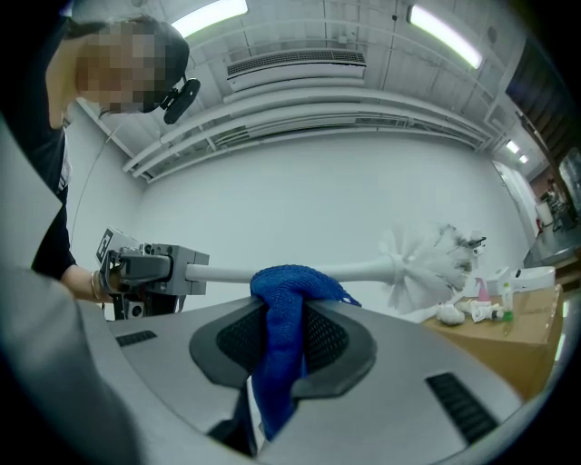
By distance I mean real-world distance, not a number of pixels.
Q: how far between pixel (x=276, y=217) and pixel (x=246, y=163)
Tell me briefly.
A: It's about 0.764 m.
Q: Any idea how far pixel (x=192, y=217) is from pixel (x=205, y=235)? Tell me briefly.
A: It comes to 0.312 m.
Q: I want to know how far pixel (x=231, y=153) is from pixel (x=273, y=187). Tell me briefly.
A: approx 0.856 m
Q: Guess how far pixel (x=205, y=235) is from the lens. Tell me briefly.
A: 1.105 m from the camera.
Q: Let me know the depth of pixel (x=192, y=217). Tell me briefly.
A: Looks like 1.211 m.
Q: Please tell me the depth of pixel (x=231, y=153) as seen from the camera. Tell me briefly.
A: It's 1.484 m away.
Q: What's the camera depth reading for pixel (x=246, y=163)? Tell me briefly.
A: I'd say 1.359 m.
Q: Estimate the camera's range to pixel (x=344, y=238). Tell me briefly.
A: It's about 0.925 m away.
